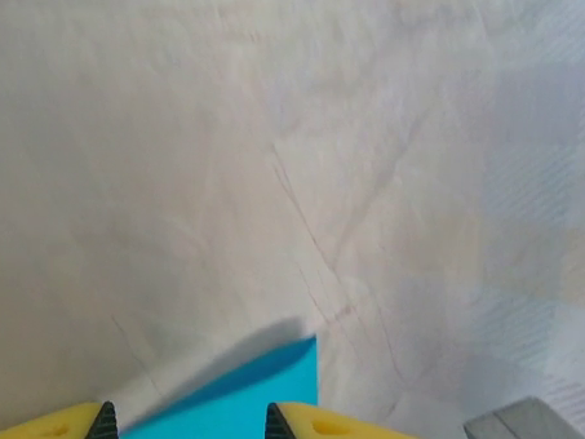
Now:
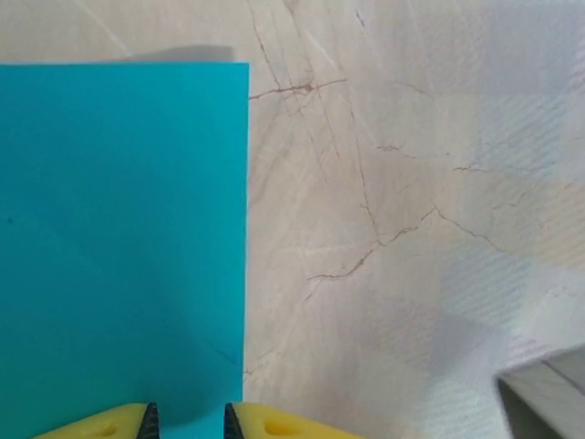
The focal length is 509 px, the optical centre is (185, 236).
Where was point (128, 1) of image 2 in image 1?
[233, 320]
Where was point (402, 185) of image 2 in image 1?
[422, 339]
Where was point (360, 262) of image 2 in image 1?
[393, 407]
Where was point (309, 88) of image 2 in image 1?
[347, 310]
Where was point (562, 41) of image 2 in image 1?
[553, 165]
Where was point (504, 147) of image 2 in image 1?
[508, 269]
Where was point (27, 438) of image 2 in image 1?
on the gripper
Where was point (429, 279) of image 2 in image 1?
[450, 396]
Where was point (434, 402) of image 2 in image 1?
out of view
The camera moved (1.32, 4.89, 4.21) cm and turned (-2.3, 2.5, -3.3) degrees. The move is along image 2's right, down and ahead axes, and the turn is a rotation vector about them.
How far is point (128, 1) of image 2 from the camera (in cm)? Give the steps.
Same point in image 1: (233, 320)
Lens distortion: small
Corrected for the turn = (233, 320) rotated by (2.3, -2.5, 3.3) degrees = (206, 301)
Disparity in y = 301 − 1 = 300 px
Pixels from centre = 301 − 236 = 65 px
Depth = (focal length × move down − pixels from centre × move ahead) ÷ disparity = (509 × 4.89 − 65 × 4.21) ÷ 300 = (2489.01 − 273.65) ÷ 300 = 2215.36 ÷ 300 = 7.4 cm
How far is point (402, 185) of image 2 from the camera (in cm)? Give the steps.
Same point in image 1: (422, 339)
Lens distortion: small
Corrected for the turn = (422, 339) rotated by (2.3, -2.5, 3.3) degrees = (388, 329)
Disparity in y = 329 − 185 = 144 px
Pixels from centre = 329 − 236 = 93 px
Depth = (focal length × move down − pixels from centre × move ahead) ÷ disparity = (509 × 4.89 − 93 × 4.21) ÷ 144 = (2489.01 − 391.53) ÷ 144 = 2097.48 ÷ 144 = 14.6 cm
